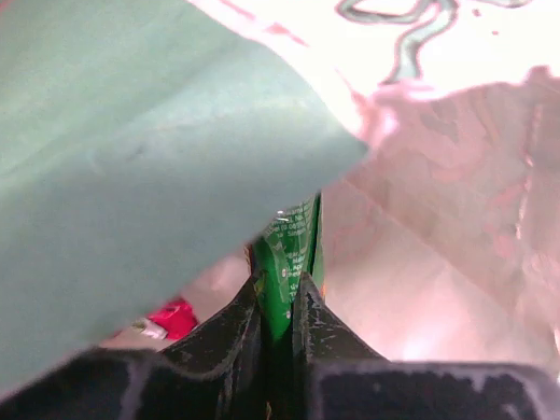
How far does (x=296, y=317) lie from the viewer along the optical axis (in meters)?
0.100

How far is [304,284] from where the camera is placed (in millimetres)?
118

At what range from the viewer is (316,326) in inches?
3.60

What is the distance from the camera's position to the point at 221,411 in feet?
0.179

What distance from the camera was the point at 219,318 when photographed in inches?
3.88

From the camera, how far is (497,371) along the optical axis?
1.27 inches

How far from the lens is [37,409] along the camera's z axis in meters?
0.032

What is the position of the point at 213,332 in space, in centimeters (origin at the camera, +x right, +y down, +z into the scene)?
(-1.4, 2.6, 9.0)

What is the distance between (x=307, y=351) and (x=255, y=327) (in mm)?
20

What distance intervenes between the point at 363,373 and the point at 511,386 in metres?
0.012

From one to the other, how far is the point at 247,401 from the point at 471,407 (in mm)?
55

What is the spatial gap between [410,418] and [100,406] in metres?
0.024

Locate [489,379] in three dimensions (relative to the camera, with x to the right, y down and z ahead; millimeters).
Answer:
(17, 13, 32)

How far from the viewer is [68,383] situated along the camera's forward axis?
33 millimetres

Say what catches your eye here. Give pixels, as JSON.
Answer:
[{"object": "red packet", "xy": [170, 318]}, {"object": "green packet", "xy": [292, 252]}]
